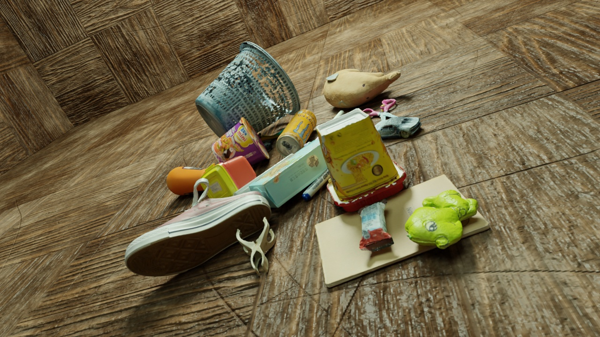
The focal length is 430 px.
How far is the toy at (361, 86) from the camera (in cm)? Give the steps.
Endpoints: (326, 77), (399, 77)
Physical size ≈ 17.9 cm
Apparent size = 399 − 326 = 73 px
Depth = focal length × physical size / apparent size = 430 × 17.9 / 73 = 105.4 cm
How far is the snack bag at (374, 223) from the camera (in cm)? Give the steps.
Endpoints: (376, 202), (376, 251)
Physical size ≈ 6.5 cm
Apparent size = 251 − 202 = 49 px
Depth = focal length × physical size / apparent size = 430 × 6.5 / 49 = 57.0 cm
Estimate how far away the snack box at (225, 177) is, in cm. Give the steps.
Endpoints: (207, 192), (256, 176)
Physical size ≈ 10.3 cm
Apparent size = √((256 − 207)² + (192 − 176)²) = 52 px
Depth = focal length × physical size / apparent size = 430 × 10.3 / 52 = 85.2 cm
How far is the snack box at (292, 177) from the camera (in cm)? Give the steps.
Endpoints: (250, 190), (319, 140)
Physical size ≈ 15.6 cm
Apparent size = √((319 − 250)² + (190 − 140)²) = 85 px
Depth = focal length × physical size / apparent size = 430 × 15.6 / 85 = 78.9 cm
